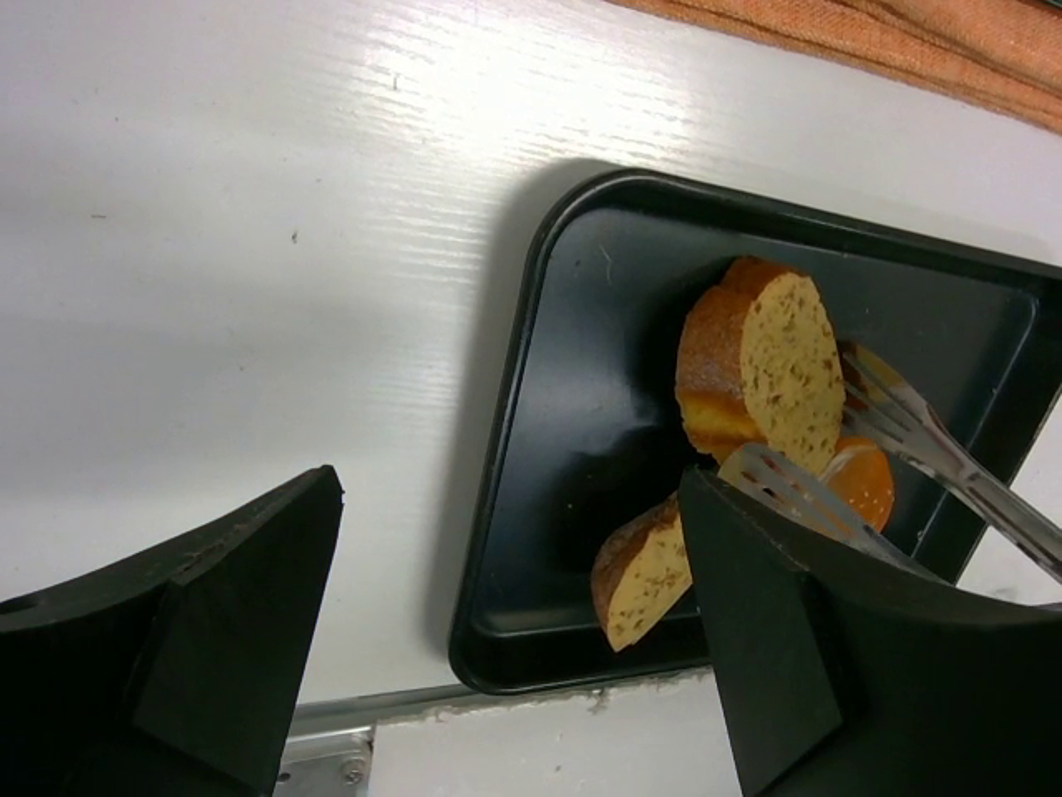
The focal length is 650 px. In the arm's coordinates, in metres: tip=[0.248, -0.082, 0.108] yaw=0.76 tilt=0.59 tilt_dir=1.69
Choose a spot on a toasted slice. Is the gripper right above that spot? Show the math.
Toasted slice: at (639, 576)
Spot straight below the gripper: (410, 344)
Error right in the image: about 0.083 m
Error up in the image: about -0.105 m
Image right, in the arm's axes = (cos(yaw), sin(yaw)) = (cos(0.76), sin(0.76)) = (0.725, 0.689)
Image up, in the arm's axes = (-sin(yaw), cos(yaw)) = (-0.689, 0.725)
Move = error right * image right + error up * image up = 0.083 * (0.725, 0.689) + (-0.105) * (-0.689, 0.725) = (0.133, -0.019) m
Goal = tip + move = (0.248, -0.082) + (0.133, -0.019) = (0.381, -0.101) m
Distance to move = sqrt(0.133^2 + (-0.019)^2) = 0.134 m
Lined up (within 0.02 m)? 0.134 >= 0.02, so no
